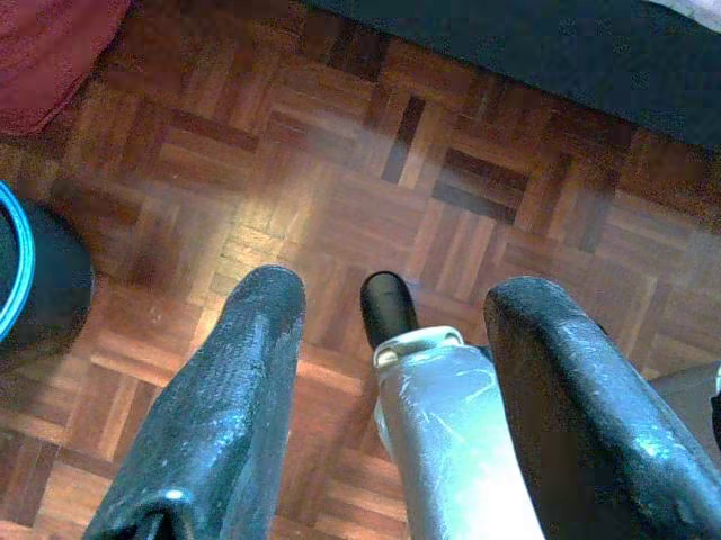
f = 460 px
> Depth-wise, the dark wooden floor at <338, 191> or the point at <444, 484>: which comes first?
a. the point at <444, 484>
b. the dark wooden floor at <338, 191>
a. the point at <444, 484>
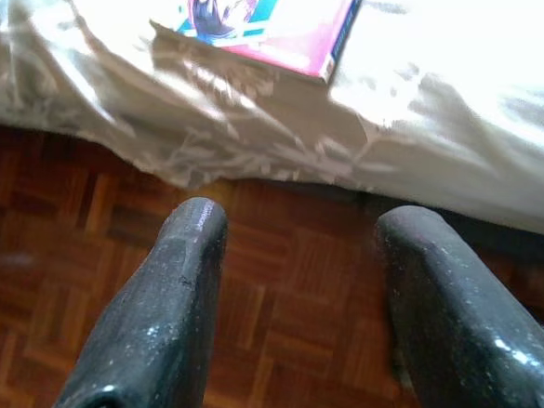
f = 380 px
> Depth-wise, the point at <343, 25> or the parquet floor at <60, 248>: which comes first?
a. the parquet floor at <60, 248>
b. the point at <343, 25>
b. the point at <343, 25>
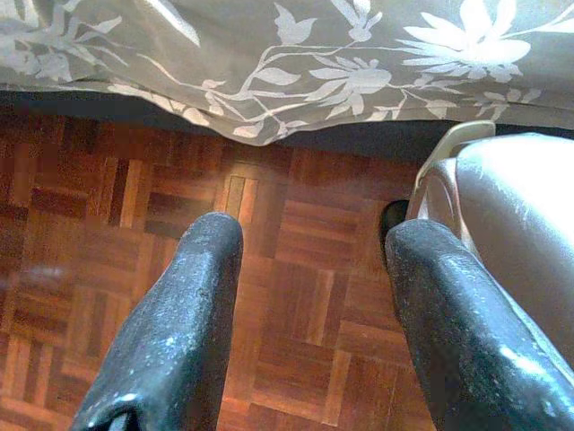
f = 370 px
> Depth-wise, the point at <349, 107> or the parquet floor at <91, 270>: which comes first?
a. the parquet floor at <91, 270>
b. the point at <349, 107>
b. the point at <349, 107>
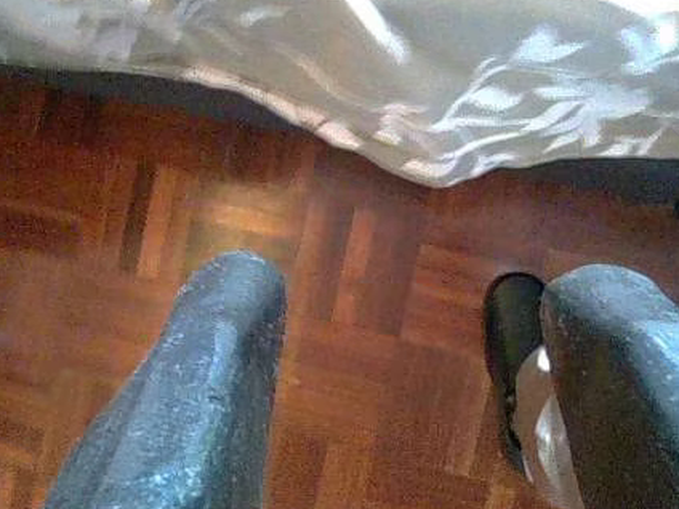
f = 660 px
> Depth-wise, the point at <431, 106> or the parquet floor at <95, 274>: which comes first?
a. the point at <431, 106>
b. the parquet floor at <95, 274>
a. the point at <431, 106>
